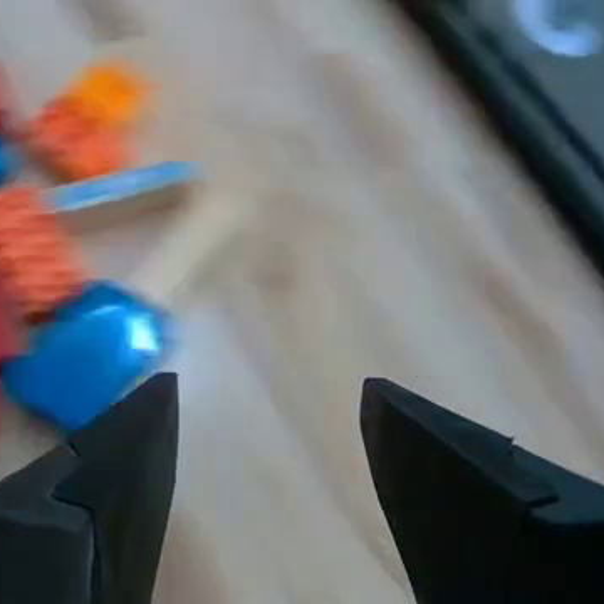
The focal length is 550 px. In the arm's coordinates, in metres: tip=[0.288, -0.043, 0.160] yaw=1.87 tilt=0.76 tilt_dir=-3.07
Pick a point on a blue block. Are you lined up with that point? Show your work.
Blue block: at (83, 356)
Where the gripper would land, going straight down: (174, 469)
Offset right in the picture ≈ -0.046 m
Offset up in the picture ≈ 0.044 m
Picture right, in the arm's axes = (cos(yaw), sin(yaw)) = (cos(1.87), sin(1.87)) = (-0.295, 0.956)
Picture up, in the arm's axes = (-sin(yaw), cos(yaw)) = (-0.956, -0.295)
Move = offset right × picture right + offset up × picture up = -0.046 × (-0.295, 0.956) + 0.044 × (-0.956, -0.295) = (-0.028, -0.057) m
Goal = tip + move = (0.288, -0.043) + (-0.028, -0.057) = (0.260, -0.100) m
Length of the move = √((-0.028)² + (-0.057)²) = 0.064 m
Lined up (within 0.02 m)? 0.064 ≥ 0.02, so no
